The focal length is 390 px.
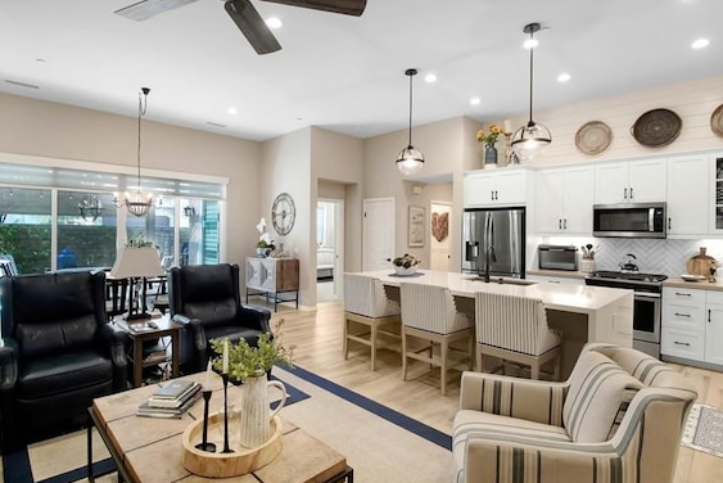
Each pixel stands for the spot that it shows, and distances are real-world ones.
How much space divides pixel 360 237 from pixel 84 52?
5.10 m

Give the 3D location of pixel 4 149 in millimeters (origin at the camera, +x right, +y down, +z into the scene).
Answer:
(-4899, -1257, 5248)

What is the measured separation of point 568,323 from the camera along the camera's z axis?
3223mm

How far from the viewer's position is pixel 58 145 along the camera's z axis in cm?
568

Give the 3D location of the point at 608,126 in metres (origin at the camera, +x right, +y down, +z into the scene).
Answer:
(3.28, -1.52, 5.21)

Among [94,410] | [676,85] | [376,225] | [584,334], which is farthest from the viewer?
[376,225]

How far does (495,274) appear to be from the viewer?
5748 millimetres

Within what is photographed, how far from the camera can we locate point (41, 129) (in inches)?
218

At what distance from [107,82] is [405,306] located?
4638mm

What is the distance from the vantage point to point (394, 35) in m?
3.64

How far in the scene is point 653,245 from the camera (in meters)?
4.90

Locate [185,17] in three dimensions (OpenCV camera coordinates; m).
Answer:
(-1.52, -1.93, 3.36)

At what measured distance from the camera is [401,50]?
3955 millimetres

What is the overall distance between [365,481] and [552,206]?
15.1 feet

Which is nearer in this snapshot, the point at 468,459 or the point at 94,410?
the point at 468,459

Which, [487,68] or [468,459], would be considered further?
[487,68]

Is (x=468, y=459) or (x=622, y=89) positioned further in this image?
(x=622, y=89)

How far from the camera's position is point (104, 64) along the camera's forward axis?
434 centimetres

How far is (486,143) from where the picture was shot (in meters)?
5.95

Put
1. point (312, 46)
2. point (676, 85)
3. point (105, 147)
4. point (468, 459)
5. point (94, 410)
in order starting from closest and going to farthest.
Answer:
1. point (468, 459)
2. point (94, 410)
3. point (312, 46)
4. point (676, 85)
5. point (105, 147)

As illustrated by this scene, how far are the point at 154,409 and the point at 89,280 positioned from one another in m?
1.86

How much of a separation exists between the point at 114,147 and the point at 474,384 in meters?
6.59

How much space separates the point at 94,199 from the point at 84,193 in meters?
0.16
